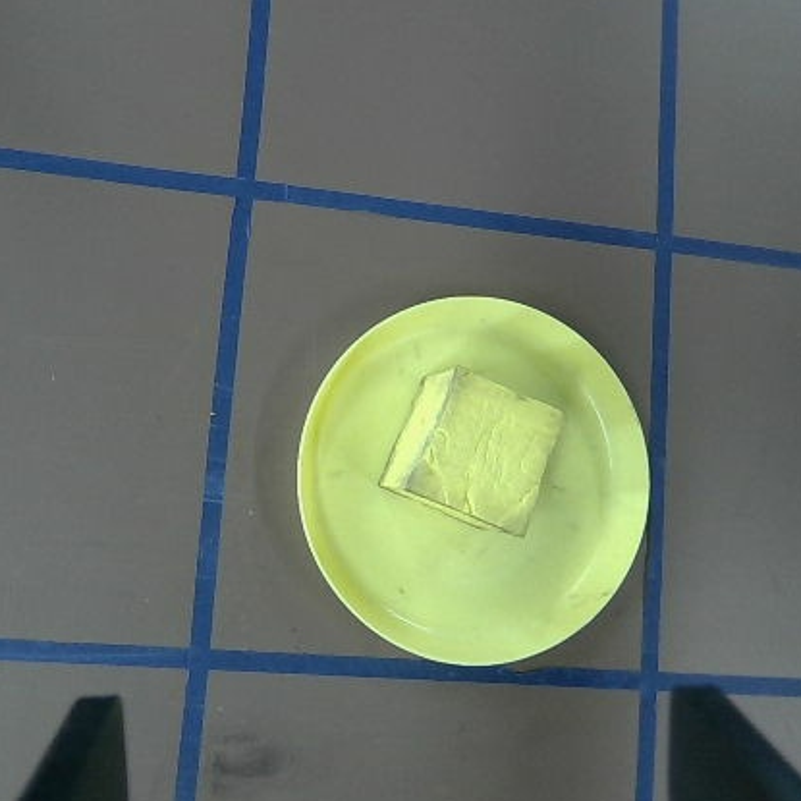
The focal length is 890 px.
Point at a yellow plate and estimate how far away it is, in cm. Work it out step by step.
Location: (454, 591)
Endpoints: (472, 298), (472, 664)
Size in the image = 664 - 298 = 366 px
Real size ≈ 18.4 cm
Depth = focal length × real size / size in the image = 890 × 18.4 / 366 = 44.7 cm
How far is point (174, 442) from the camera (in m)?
0.442
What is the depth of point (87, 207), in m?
0.445
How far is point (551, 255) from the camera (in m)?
0.485
